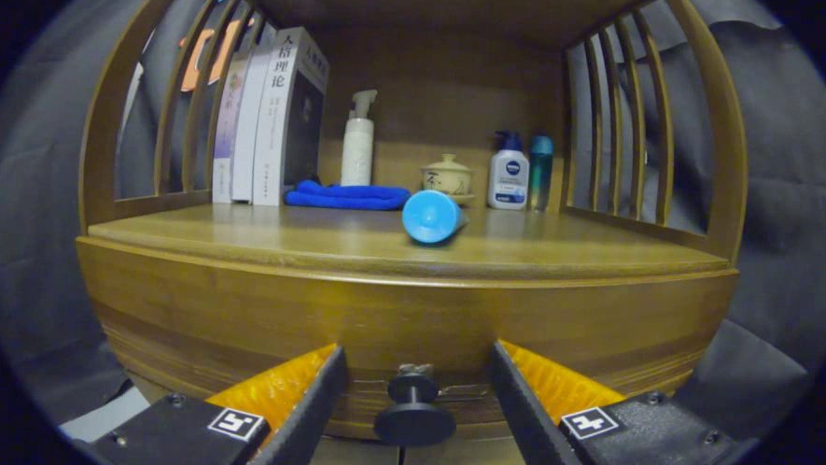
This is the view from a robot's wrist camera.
(1) The lotion bottle @ (359, 126) — depth? Report lengths in inches. Round it.
Solution: 17 inches
(2) Is the breadth of the light blue tube smaller than 2 inches? Answer yes or no.
Solution: Yes
(3) Distance of the light blue tube from the lens? Report lengths in inches. Round it.
Solution: 7 inches
